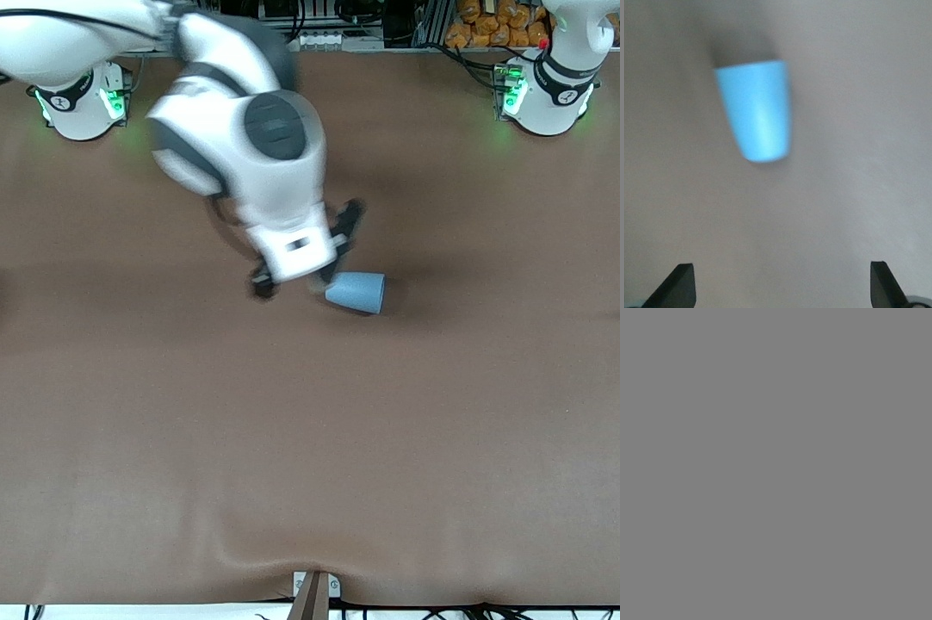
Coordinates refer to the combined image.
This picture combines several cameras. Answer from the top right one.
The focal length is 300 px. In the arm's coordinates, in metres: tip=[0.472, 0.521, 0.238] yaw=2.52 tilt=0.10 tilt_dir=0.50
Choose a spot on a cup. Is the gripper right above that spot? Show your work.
Cup: at (754, 110)
Where the gripper would land: (800, 166)
Gap right in the picture ~ -0.051 m
Gap up in the picture ~ 0.075 m
Picture right, in the arm's axes = (cos(yaw), sin(yaw)) = (cos(2.52), sin(2.52)) = (-0.813, 0.582)
Picture up, in the arm's axes = (-sin(yaw), cos(yaw)) = (-0.582, -0.813)
Move = gap right * picture right + gap up * picture up = -0.051 * (-0.813, 0.582) + 0.075 * (-0.582, -0.813) = (-0.002, -0.091) m
New position = tip + move = (0.472, 0.521) + (-0.002, -0.091) = (0.470, 0.430) m
Distance to move = sqrt((-0.002)**2 + (-0.091)**2) = 0.091 m
Lined up (within 0.02 m)? 0.091 >= 0.02, so no
